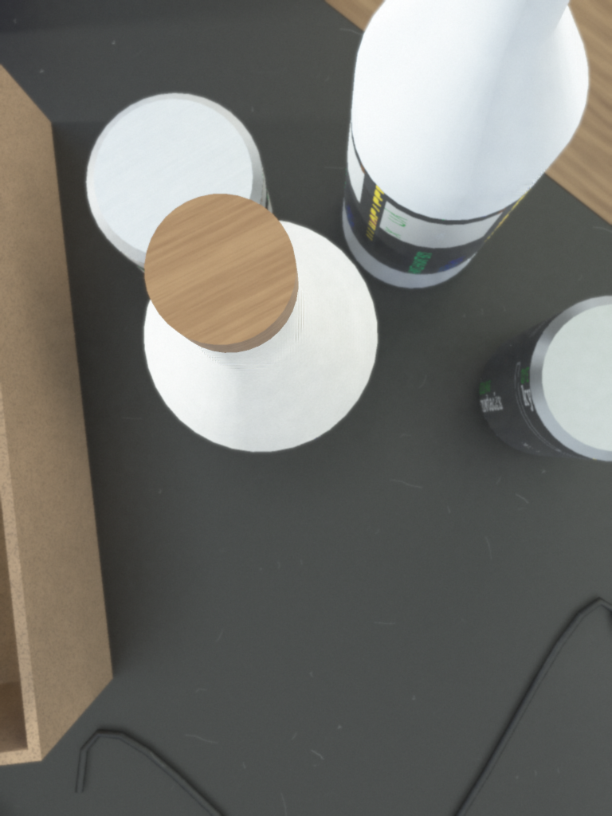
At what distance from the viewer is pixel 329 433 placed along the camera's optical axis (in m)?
0.47

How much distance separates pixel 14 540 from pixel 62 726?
0.09 meters

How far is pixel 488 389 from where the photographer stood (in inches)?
17.57

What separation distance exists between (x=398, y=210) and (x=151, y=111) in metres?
0.12

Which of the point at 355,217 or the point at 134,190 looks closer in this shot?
the point at 134,190

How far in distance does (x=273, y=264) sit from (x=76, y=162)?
34.4cm

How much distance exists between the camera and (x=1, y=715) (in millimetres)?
409

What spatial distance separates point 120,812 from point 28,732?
0.14 metres

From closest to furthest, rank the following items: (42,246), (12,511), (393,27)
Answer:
(393,27) → (12,511) → (42,246)

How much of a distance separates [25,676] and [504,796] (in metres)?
0.26

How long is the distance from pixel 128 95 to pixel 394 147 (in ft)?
0.81

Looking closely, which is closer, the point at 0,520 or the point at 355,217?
the point at 355,217

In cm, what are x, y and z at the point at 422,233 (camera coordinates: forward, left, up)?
(35.2, -4.6, 6.9)

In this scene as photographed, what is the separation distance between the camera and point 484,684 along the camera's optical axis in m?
0.47

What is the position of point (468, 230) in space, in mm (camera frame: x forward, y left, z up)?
(347, -63, 69)

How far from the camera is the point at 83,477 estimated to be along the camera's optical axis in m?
0.46

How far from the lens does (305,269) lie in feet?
0.82

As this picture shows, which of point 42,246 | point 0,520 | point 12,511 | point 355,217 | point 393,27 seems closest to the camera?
point 393,27

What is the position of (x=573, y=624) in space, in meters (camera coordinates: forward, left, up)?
(0.466, -0.139, -0.113)

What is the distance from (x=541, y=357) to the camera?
0.35m

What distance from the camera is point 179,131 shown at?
37.0 centimetres

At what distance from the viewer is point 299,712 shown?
0.47m

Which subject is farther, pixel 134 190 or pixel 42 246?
pixel 42 246
